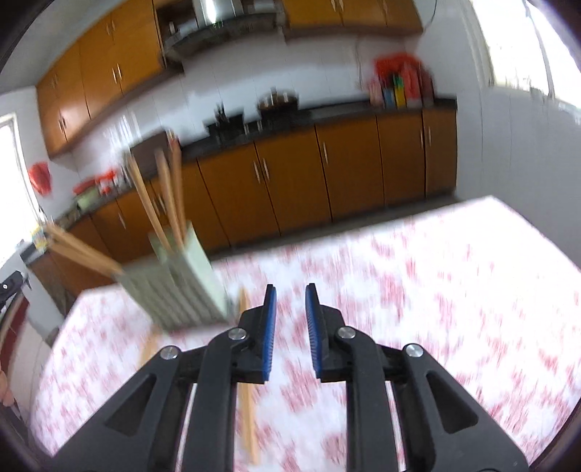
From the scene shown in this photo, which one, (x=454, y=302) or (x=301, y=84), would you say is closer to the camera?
(x=454, y=302)

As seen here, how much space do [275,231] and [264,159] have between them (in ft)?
1.688

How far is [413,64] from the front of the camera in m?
1.185

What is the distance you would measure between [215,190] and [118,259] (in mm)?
1187

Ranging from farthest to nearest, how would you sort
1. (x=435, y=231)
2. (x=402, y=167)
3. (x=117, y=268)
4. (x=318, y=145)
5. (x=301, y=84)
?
(x=301, y=84) > (x=402, y=167) > (x=318, y=145) > (x=435, y=231) > (x=117, y=268)

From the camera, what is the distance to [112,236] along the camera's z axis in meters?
1.442

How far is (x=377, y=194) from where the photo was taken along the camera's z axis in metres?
1.490

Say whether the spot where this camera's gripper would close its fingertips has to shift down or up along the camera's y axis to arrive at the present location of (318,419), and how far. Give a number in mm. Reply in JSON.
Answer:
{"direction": "down", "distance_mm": 149}

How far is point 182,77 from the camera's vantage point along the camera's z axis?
4.494 feet

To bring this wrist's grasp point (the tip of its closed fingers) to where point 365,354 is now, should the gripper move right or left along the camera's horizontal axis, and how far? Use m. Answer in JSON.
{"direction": "right", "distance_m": 0.025}

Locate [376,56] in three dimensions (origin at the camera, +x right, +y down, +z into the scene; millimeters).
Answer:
(768, -1607, 1381)

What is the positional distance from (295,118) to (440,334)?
1.571 m

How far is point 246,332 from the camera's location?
80 mm

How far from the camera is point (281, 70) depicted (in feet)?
4.759

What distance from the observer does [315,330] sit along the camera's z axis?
84 mm

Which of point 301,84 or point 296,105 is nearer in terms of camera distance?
point 296,105

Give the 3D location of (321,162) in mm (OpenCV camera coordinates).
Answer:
(201, -471, 1342)

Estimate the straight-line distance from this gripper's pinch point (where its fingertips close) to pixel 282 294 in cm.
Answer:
21.4

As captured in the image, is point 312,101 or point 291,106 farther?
point 312,101

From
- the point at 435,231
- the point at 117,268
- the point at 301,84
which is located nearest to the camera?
the point at 117,268

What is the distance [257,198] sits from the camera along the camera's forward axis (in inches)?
56.46

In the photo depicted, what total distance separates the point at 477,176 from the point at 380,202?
0.854 meters

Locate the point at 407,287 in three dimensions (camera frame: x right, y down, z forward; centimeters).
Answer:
(17.2, 7.3, 28.7)

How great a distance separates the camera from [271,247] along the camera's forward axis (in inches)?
62.31

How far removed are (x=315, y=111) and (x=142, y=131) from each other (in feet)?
5.147

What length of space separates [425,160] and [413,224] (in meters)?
1.328

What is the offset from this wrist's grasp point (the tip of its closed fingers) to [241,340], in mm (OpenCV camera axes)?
(-19, 2, -55)
